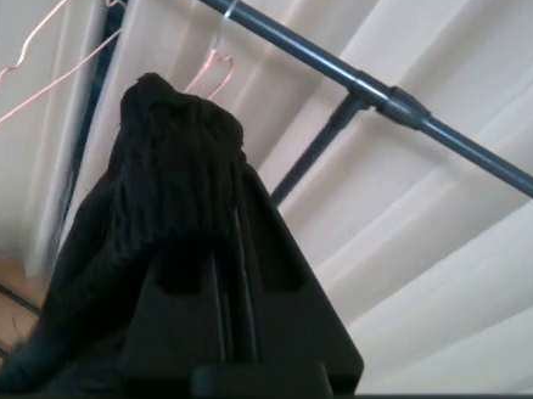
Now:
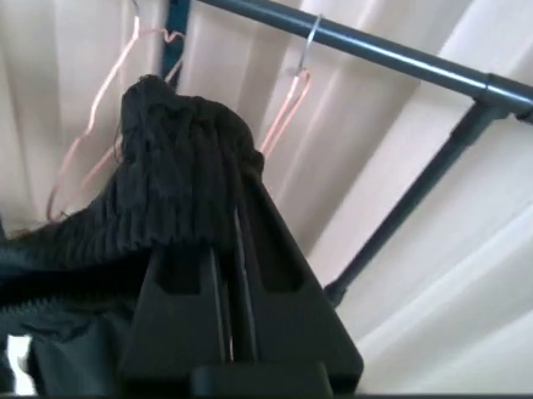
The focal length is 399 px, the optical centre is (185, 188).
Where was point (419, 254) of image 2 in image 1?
[307, 239]
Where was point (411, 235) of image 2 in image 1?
[303, 221]
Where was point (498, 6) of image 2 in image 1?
[385, 27]
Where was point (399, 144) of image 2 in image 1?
[300, 135]
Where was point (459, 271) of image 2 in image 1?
[336, 257]
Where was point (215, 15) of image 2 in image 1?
out of view
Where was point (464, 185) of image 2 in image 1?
[348, 180]
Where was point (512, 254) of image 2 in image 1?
[379, 246]
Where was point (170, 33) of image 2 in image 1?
out of view
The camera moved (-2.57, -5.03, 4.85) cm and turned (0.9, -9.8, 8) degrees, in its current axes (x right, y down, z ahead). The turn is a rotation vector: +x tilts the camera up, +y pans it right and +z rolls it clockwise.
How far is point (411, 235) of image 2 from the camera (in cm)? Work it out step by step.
Same point in image 1: (303, 221)
Lens distortion: small
Corrected for the turn = (303, 221) rotated by (-0.9, 9.8, -8) degrees = (386, 207)
Shift in y = 207 - 235 = -28 px
Pixels from centre = 207 - 188 = 19 px
Depth = (focal length · move down - pixels from centre · move ahead) / shift = (399 · (-5.03) - 19 · 4.85) / (-28) = (-2006.97 - 92.15) / (-28) = -2099.12 / (-28) = 75.0 cm
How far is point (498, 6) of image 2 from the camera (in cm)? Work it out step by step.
Same point in image 1: (385, 27)
Lens distortion: small
Corrected for the turn = (385, 27) rotated by (-0.9, 9.8, -8) degrees = (449, -16)
Shift in x = 449 - 498 = -49 px
Pixels from centre = 449 - 185 = 264 px
Depth = (focal length · move right - pixels from centre · move ahead) / shift = (399 · (-2.57) - 264 · 4.85) / (-49) = (-1025.43 - 1280.4) / (-49) = -2305.83 / (-49) = 47.1 cm
